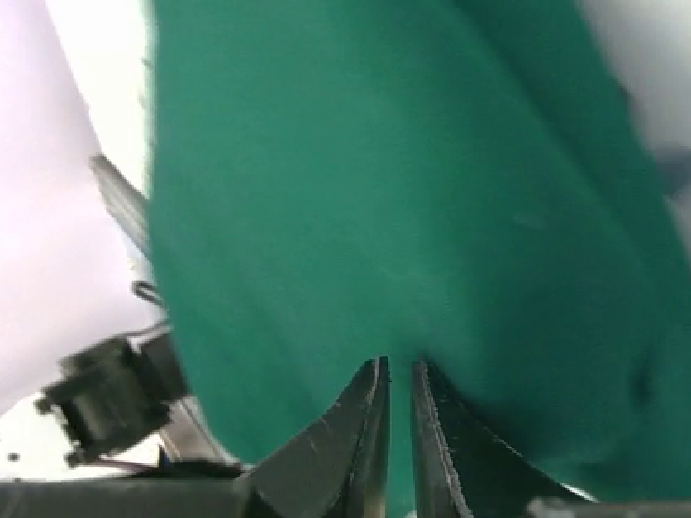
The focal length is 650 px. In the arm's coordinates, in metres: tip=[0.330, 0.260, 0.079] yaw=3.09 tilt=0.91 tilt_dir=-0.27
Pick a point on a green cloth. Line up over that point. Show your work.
Green cloth: at (404, 172)
Where the gripper would land: (588, 262)
Offset right in the image ≈ -0.022 m
Offset up in the image ≈ 0.036 m
Image right, in the arm's axes = (cos(yaw), sin(yaw)) = (cos(3.09), sin(3.09)) = (-0.999, 0.052)
Image up, in the arm's axes = (-sin(yaw), cos(yaw)) = (-0.052, -0.999)
Move = offset right · image right + offset up · image up = -0.022 · (-0.999, 0.052) + 0.036 · (-0.052, -0.999) = (0.020, -0.037) m
New position = tip + move = (0.330, 0.260) + (0.020, -0.037) = (0.350, 0.223) m
Length of the move = √(0.020² + (-0.037)²) = 0.042 m
Lined up already (within 0.02 m)? 0.042 ≥ 0.02, so no
